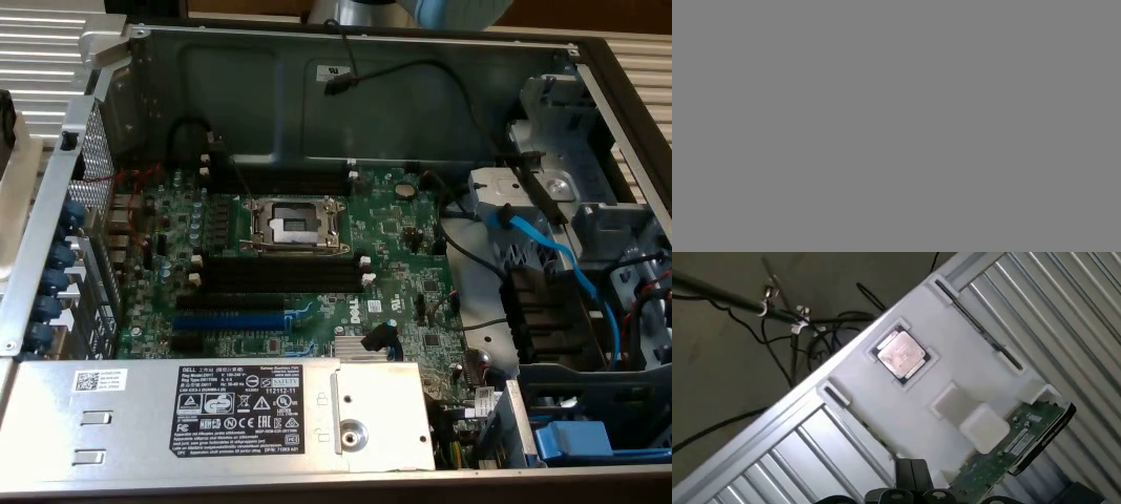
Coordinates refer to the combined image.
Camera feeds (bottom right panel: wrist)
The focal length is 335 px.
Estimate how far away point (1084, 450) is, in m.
0.396
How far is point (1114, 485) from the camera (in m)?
0.395
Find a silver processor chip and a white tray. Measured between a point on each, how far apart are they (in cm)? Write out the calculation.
Silver processor chip: at (902, 353), depth ≈ 36.7 cm
White tray: at (946, 349), depth ≈ 38.2 cm
Difference across the image ≈ 5.1 cm
Depth difference = 38.2 - 36.7 = 1.5 cm
Distance = sqrt(difference across the image^2 + depth difference^2) = sqrt(5.1^2 + 1.5^2) = 5.3 cm
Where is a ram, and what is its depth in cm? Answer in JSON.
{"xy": [1015, 444], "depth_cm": 32.5}
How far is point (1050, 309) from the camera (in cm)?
39.8
